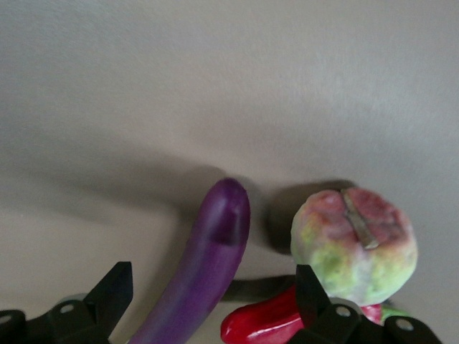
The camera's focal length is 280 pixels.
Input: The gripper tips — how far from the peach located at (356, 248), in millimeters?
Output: I estimate 84 millimeters.
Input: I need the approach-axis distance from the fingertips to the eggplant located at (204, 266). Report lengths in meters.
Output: Around 0.01 meters to go.
